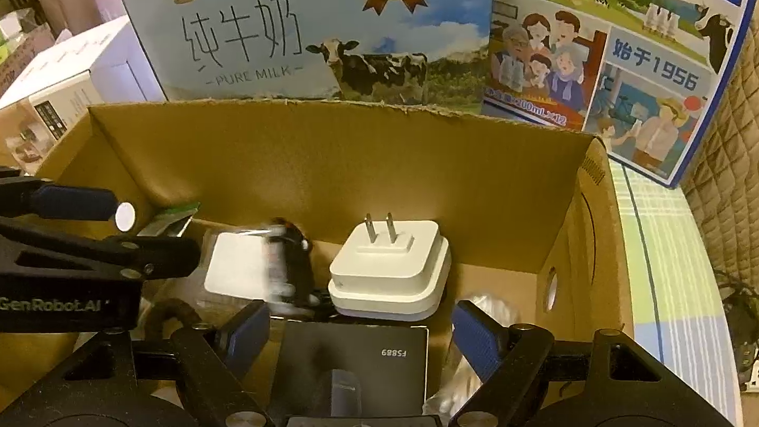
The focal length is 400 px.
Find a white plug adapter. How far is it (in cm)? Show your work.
Location: (389, 270)
Opposite edges: (333, 260), (448, 273)
Apparent size = √((448 - 333)² + (273 - 260)²) = 116 px
Real size ≈ 6.5 cm
Distance = focal length · real size / apparent size = 400 · 6.5 / 116 = 22.4 cm
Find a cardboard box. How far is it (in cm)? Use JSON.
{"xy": [530, 225], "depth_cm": 21.1}
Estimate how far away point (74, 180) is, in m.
0.228
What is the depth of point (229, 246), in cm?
25.4
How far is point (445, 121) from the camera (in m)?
0.175
